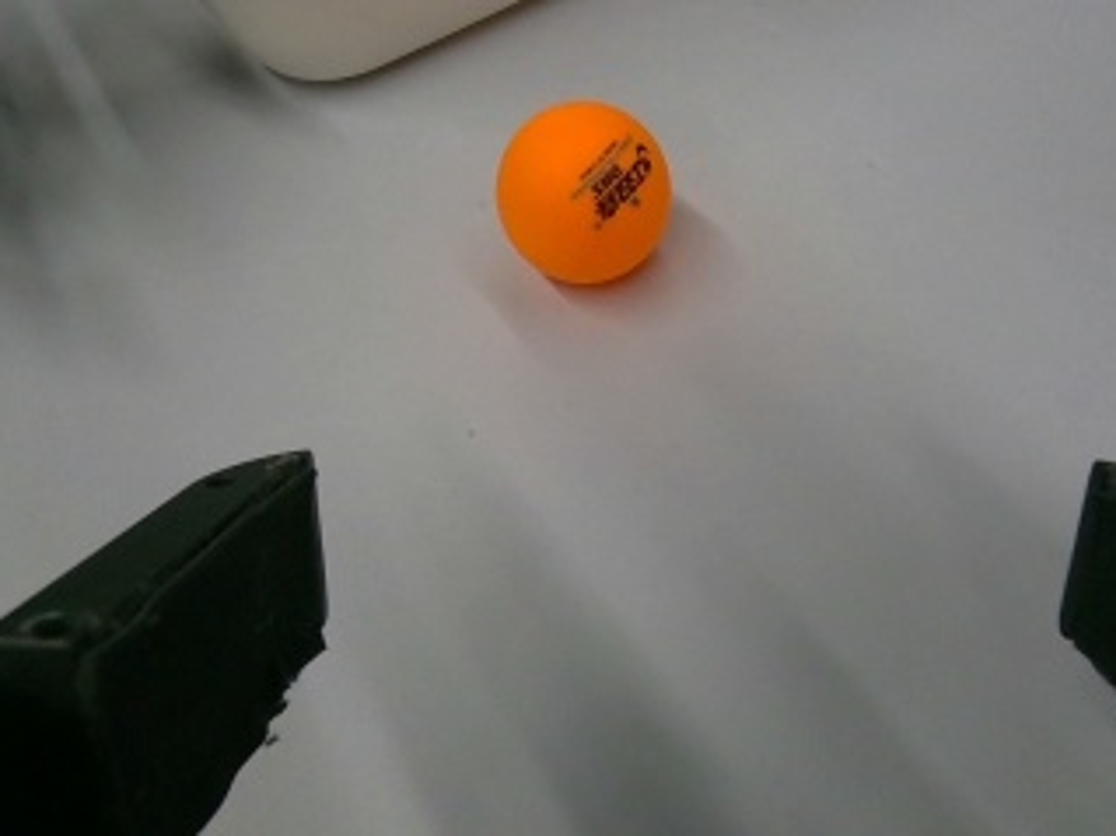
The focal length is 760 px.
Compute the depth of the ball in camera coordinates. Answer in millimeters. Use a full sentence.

The ball sits 157 millimeters from the camera.

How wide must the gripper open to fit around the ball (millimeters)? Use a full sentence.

For the ball, the width is 38 millimeters.

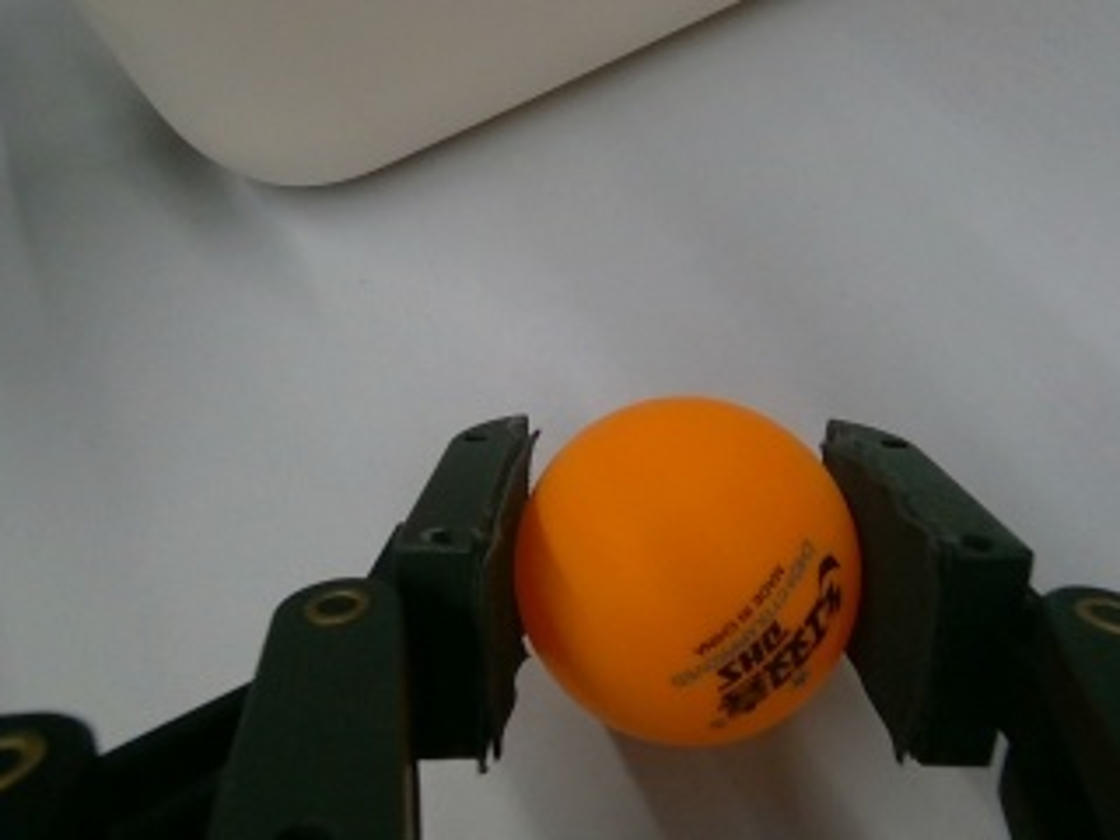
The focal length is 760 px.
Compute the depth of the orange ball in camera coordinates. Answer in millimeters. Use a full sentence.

The orange ball sits 63 millimeters from the camera.

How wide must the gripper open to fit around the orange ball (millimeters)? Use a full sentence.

For the orange ball, the width is 33 millimeters.

